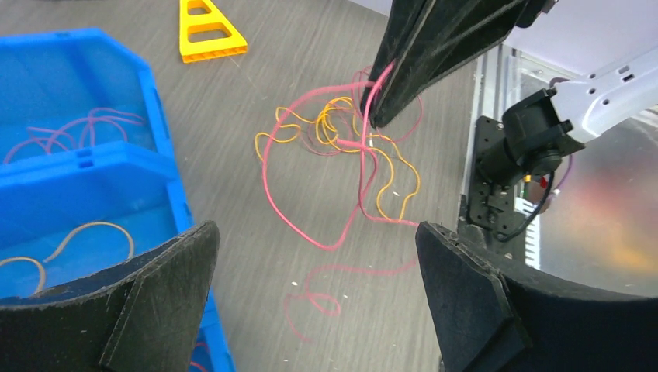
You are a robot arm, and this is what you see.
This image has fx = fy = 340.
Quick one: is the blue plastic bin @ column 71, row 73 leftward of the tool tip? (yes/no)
yes
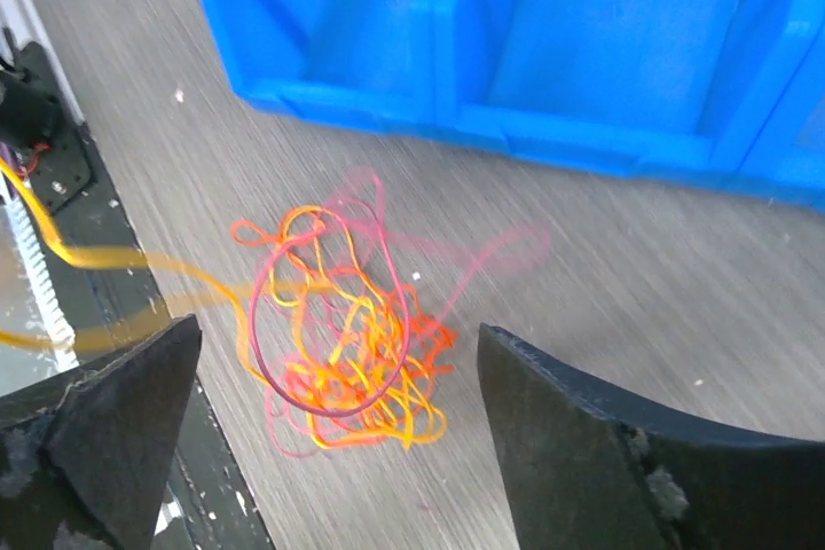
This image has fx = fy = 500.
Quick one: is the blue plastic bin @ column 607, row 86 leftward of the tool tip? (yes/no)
no
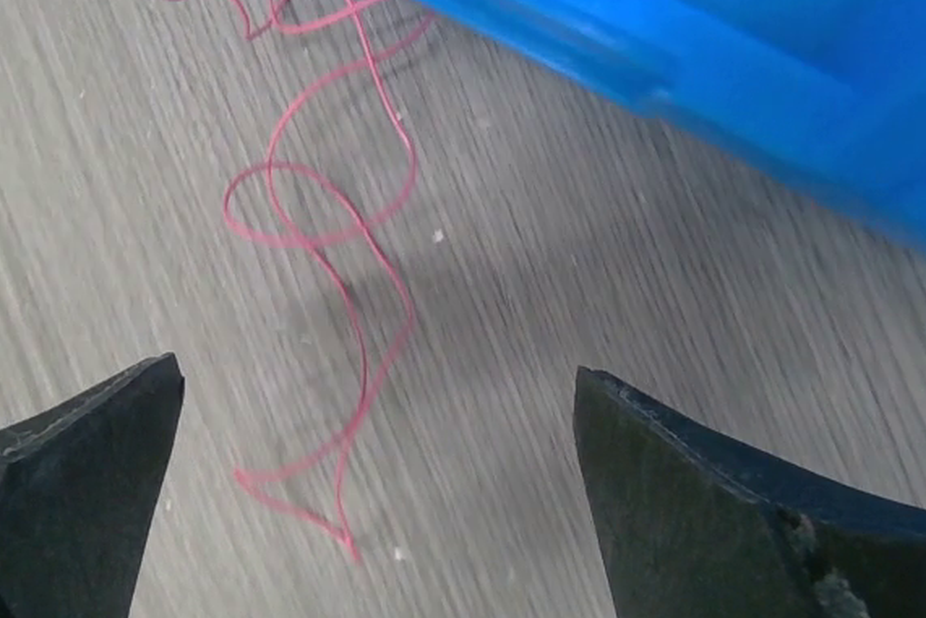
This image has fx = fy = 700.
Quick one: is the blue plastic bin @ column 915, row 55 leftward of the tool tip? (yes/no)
no
